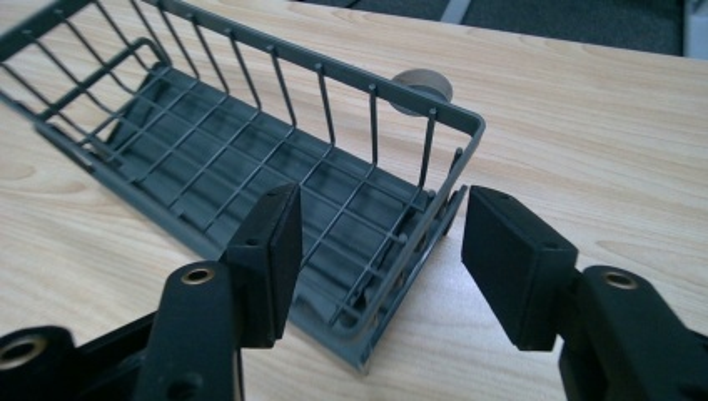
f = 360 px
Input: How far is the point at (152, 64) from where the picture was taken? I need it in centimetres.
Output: It's 30.5 cm away.
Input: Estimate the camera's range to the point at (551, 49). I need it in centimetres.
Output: Estimated at 28.7 cm.
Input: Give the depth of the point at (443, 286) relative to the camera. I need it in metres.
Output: I'd say 0.204 m.
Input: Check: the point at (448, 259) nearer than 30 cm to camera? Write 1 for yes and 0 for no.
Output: 1
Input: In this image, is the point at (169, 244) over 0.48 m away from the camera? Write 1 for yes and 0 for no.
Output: 0
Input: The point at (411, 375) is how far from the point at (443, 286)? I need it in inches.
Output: Approximately 2.0 in.
